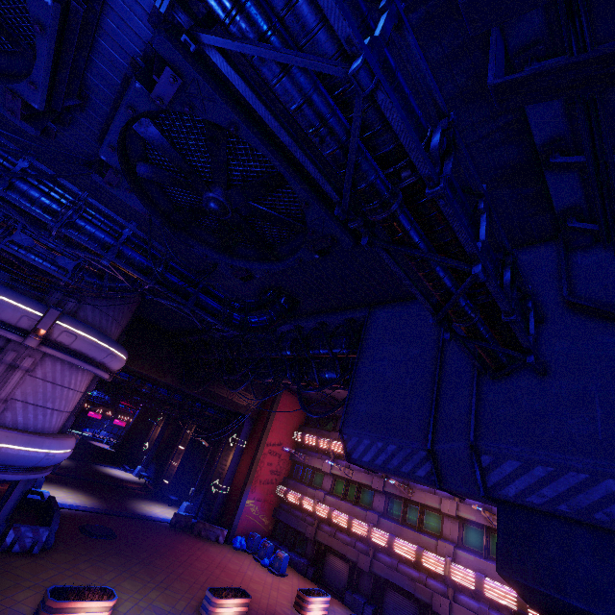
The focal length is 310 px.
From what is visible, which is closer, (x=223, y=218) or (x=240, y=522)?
(x=223, y=218)

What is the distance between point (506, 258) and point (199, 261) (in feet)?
35.8

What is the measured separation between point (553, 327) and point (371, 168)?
523 centimetres

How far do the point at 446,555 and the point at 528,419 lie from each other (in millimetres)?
17302

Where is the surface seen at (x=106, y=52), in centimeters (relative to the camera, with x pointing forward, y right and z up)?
(612, -400, 508)

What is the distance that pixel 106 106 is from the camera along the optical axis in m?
7.25

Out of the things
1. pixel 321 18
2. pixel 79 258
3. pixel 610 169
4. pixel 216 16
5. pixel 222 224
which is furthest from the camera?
pixel 79 258

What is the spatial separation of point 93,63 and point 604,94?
907cm

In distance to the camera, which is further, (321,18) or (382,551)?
(382,551)

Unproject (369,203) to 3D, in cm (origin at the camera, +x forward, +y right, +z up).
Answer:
(334, 67, 113)

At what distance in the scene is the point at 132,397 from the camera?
87.1 ft

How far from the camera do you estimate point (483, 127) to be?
5.27 m

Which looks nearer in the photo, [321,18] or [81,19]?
[321,18]

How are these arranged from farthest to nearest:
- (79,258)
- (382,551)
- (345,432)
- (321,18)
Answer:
(382,551) → (79,258) → (345,432) → (321,18)

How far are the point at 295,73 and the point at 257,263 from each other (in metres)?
7.06

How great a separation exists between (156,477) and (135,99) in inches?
1596

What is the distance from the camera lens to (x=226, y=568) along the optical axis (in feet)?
62.8

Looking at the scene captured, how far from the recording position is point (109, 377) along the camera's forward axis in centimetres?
1662

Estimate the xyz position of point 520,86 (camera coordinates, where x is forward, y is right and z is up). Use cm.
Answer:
(300, 208, 216)

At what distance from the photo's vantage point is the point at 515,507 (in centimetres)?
557

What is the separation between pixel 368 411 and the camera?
30.4 feet

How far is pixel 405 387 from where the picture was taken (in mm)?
8875

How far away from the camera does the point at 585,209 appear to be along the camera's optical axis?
561cm
